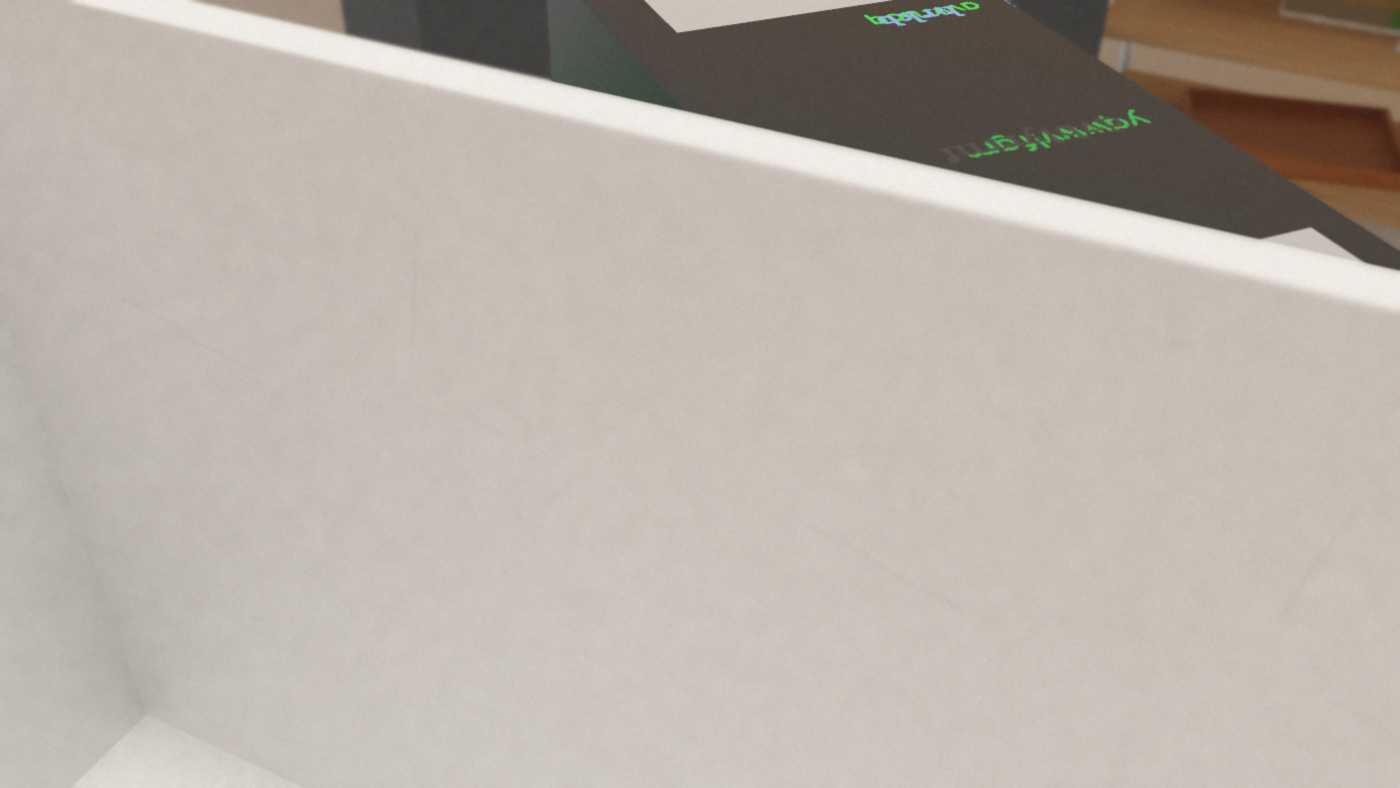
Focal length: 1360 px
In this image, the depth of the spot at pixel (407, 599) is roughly 158 mm.
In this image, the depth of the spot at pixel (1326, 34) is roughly 1734 mm.
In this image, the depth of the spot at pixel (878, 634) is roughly 126 mm.
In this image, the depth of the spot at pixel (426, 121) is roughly 116 mm.
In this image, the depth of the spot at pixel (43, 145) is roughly 142 mm.
